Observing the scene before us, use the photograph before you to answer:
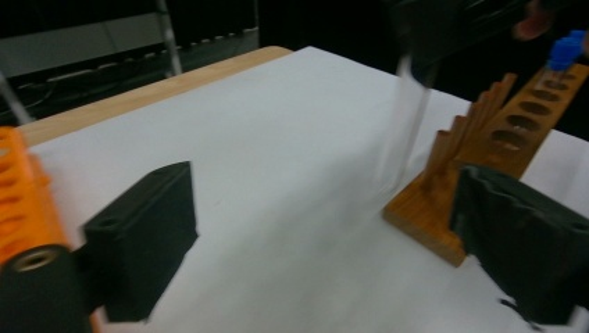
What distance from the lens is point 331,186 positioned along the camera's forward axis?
284 mm

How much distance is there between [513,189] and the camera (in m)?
0.072

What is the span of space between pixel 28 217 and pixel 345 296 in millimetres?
210

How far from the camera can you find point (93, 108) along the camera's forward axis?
412mm

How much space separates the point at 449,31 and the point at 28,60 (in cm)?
172.6

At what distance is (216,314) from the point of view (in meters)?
0.192

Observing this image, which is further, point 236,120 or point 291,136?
point 236,120

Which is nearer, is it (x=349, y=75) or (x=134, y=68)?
(x=349, y=75)

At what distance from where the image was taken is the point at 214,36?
7.469 feet

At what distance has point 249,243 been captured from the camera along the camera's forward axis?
0.767 feet

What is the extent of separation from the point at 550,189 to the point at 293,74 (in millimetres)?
351

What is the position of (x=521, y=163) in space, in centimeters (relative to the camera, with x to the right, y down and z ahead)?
(13.7, -0.3, 18.1)

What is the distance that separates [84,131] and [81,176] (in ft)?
0.276

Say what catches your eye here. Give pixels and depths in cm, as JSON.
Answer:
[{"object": "wooden rack", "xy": [498, 160], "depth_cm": 18.2}]

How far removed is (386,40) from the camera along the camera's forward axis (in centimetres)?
94.7

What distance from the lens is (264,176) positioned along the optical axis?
29.1cm

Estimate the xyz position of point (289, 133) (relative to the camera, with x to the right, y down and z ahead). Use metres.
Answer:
(-0.006, -0.038, 0.348)
